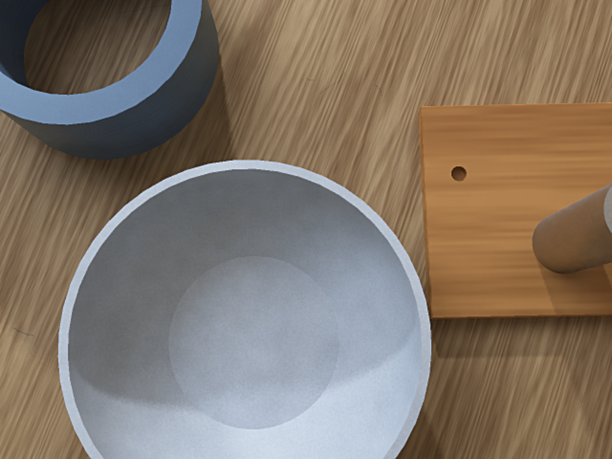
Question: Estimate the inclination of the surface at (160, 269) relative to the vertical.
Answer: Roughly 50 deg.

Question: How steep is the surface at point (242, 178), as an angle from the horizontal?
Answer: Roughly 80 deg.

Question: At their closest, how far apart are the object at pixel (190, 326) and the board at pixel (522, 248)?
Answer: Roughly 0.7 inches.

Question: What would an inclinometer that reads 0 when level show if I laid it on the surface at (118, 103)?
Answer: Roughly 0 deg.

